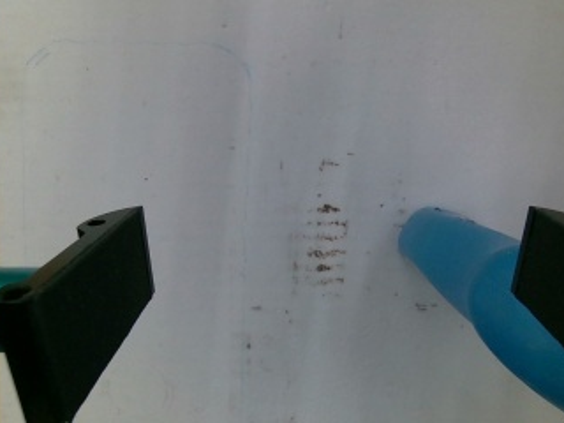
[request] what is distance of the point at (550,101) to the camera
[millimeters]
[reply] 264 millimeters
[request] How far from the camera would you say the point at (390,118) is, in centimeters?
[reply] 27.6 centimeters
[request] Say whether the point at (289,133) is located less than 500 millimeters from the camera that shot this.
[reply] yes
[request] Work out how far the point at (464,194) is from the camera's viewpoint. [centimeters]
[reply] 27.6 centimeters
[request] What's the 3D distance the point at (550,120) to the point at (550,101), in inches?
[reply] 0.5 inches
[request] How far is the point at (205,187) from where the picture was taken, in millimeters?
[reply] 294 millimeters
